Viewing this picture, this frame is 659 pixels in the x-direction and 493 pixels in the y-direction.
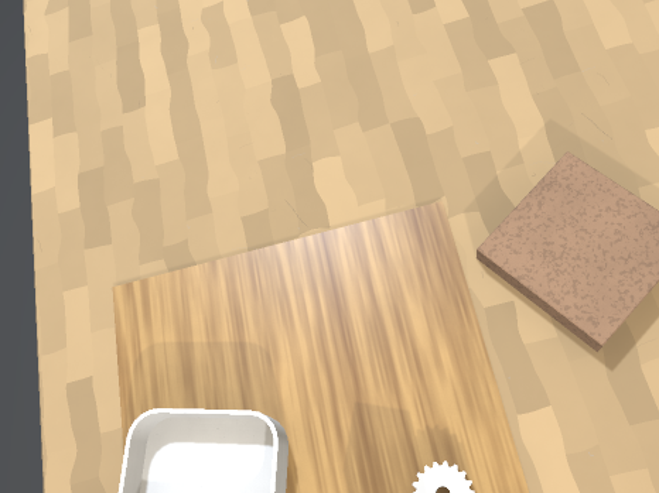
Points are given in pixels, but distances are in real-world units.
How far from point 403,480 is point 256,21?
1.375 ft

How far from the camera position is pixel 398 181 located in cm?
51.7

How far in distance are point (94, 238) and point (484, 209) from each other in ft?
1.058

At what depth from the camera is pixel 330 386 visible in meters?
0.465

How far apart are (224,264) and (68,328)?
137 mm

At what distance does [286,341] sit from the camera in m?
0.483

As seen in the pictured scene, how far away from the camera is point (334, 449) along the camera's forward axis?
1.471ft

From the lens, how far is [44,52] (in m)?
0.640

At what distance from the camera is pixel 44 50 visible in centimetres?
64.2

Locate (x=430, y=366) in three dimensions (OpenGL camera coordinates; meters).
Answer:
(0.071, -0.085, -0.457)

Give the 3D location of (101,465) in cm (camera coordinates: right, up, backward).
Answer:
(-16.8, -16.1, -47.8)

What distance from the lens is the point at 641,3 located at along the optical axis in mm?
534

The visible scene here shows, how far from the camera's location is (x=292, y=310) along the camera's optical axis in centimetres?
49.2

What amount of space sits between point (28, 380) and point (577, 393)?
107.4cm
